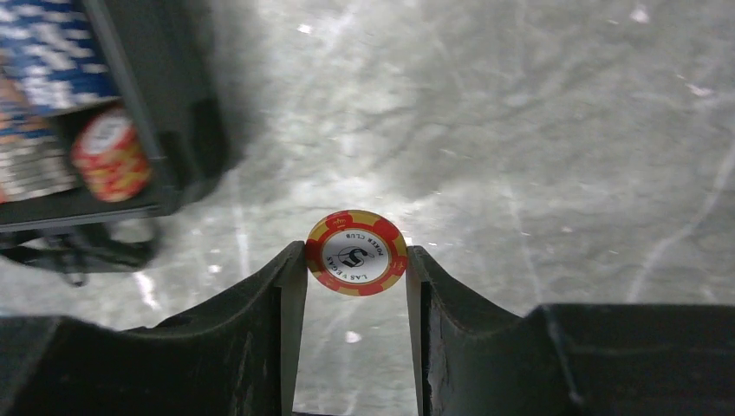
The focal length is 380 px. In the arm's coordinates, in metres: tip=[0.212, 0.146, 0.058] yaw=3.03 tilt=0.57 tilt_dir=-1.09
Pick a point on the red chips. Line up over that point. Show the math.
Red chips: at (108, 154)
Spot straight below the gripper: (359, 253)
Offset right in the image ≈ -0.120 m
Offset up in the image ≈ 0.031 m
Image right, in the arm's axes = (cos(yaw), sin(yaw)) = (cos(3.03), sin(3.03)) = (-0.994, 0.111)
Image up, in the arm's axes = (-sin(yaw), cos(yaw)) = (-0.111, -0.994)
Move = offset right × image right + offset up × image up = -0.120 × (-0.994, 0.111) + 0.031 × (-0.111, -0.994) = (0.116, -0.044) m
Goal = tip + move = (0.212, 0.146) + (0.116, -0.044) = (0.328, 0.102) m
Length of the move = √(0.116² + (-0.044)²) = 0.124 m
Lined up to begin with (within 0.02 m)? 0.124 ≥ 0.02, so no
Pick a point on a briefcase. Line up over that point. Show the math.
Briefcase: at (186, 130)
Spot straight below the gripper: (359, 253)
Offset right in the image ≈ -0.095 m
Offset up in the image ≈ 0.039 m
Image right, in the arm's axes = (cos(yaw), sin(yaw)) = (cos(3.03), sin(3.03)) = (-0.994, 0.111)
Image up, in the arm's axes = (-sin(yaw), cos(yaw)) = (-0.111, -0.994)
Move = offset right × image right + offset up × image up = -0.095 × (-0.994, 0.111) + 0.039 × (-0.111, -0.994) = (0.090, -0.049) m
Goal = tip + move = (0.212, 0.146) + (0.090, -0.049) = (0.302, 0.097) m
Length of the move = √(0.090² + (-0.049)²) = 0.102 m
Lined up to begin with (within 0.02 m)? 0.102 ≥ 0.02, so no
